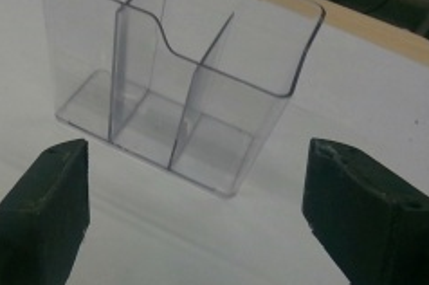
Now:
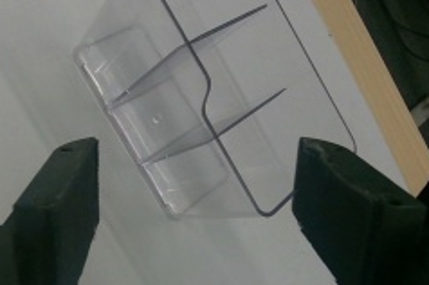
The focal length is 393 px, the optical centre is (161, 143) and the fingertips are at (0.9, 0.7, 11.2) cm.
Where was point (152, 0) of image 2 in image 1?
[89, 10]
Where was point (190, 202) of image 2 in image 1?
[233, 175]
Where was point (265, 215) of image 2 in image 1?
[282, 97]
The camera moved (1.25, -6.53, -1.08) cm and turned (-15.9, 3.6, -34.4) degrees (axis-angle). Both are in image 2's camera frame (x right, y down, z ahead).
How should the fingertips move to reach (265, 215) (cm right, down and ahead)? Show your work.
Match in image 1: (282, 97)
Lens distortion: small
Without the rotation = (282, 97) rotated by (15.9, -3.6, 34.4) degrees = (299, 63)
Disparity in y = 63 - 215 = -152 px
Pixels from centre = 63 - 143 = -80 px
Depth = (focal length * move down - pixels from centre * move ahead) / disparity = (393 * (-6.53) - (-80) * (-1.08)) / (-152) = (-2566.29 - 86.4) / (-152) = -2652.69 / (-152) = 17.5 cm
Right of the camera = (x - centre x) * depth / focal length = (265 - 161) * 17.5 / 393 = 4.6 cm
Down from the camera = (y - centre y) * depth / focal length = (215 - 143) * 17.5 / 393 = 3.2 cm
From the fingertips = (right, down, depth) - fingertips = (4.6, 3.2, 17.5) - (0.9, 0.7, 11.2) = (3.7, 2.5, 6.3) cm
Between the fingers? no
